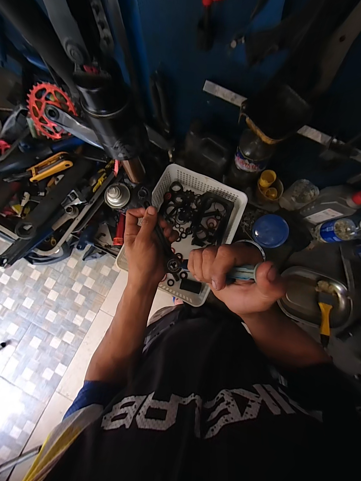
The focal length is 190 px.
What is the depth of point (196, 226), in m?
0.473
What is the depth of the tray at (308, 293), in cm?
55.5
